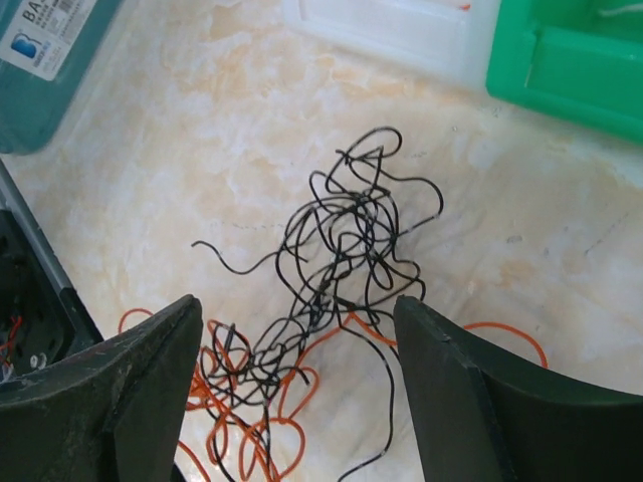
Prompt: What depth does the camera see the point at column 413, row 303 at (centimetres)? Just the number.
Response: 13.4

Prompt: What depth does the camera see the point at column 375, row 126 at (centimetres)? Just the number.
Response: 23.0

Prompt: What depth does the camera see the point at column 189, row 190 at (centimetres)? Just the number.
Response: 29.9

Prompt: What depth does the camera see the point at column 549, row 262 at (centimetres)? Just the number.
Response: 17.6

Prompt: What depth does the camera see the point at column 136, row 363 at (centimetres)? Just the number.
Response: 9.1

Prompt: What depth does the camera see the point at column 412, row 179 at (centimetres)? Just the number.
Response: 21.3

